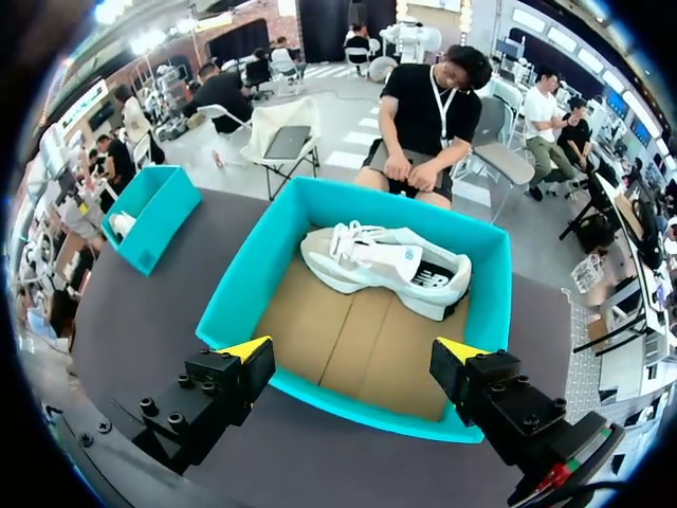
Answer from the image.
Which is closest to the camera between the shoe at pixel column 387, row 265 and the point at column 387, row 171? The shoe at pixel column 387, row 265
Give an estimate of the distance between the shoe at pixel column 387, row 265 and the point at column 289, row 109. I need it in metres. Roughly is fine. About 1.62 m
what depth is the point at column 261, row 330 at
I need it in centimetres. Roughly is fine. About 36 cm
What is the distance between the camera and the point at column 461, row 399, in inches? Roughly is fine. About 3 in
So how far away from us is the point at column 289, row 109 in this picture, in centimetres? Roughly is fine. About 133 cm
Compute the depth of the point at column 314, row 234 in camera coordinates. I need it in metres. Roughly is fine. About 0.38 m
